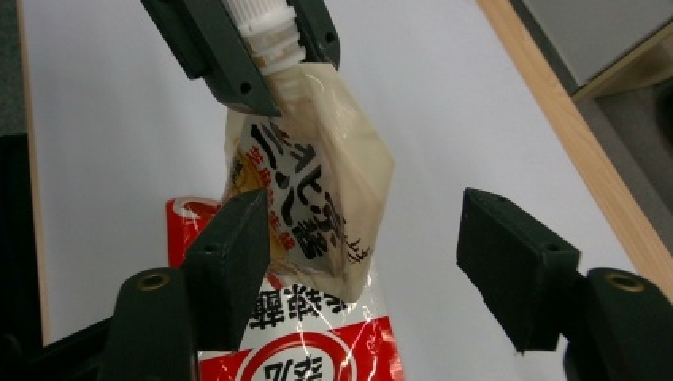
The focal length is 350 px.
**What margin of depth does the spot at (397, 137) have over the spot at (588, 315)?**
That's about 11.0 inches.

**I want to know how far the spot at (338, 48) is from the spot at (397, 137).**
9.8 inches

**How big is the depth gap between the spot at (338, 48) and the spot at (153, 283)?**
By about 1.4 inches.

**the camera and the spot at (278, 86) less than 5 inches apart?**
Yes

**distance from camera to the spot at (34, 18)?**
It's about 11.8 inches away.

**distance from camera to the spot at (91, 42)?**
12.0 inches or so.

